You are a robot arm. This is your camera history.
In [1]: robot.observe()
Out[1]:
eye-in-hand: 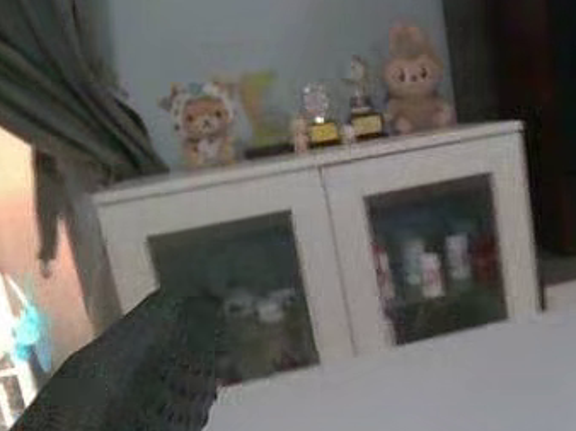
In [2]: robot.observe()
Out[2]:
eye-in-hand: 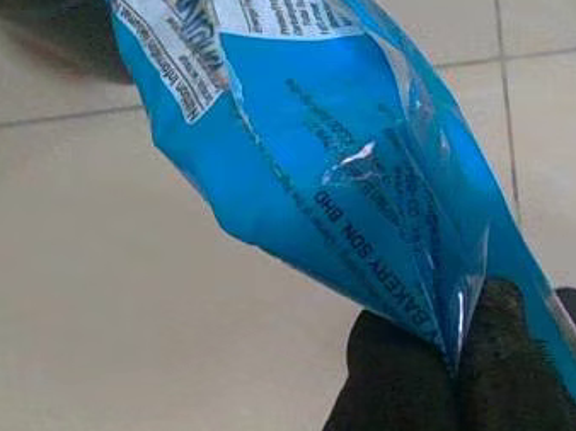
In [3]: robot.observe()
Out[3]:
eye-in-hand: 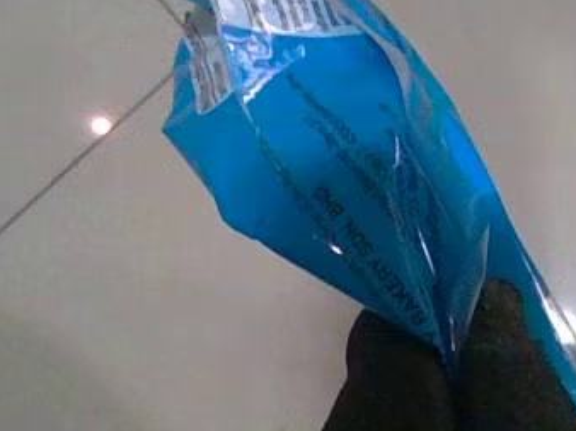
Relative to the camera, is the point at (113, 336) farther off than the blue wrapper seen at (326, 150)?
Yep

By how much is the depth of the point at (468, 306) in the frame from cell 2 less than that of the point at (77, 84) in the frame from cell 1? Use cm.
119.8

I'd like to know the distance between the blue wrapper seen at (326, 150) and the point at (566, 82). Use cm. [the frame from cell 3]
53.4

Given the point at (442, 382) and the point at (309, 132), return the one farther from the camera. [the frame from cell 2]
point at (309, 132)

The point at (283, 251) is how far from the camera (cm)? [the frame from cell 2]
8.8

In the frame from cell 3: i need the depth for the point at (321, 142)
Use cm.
9.3

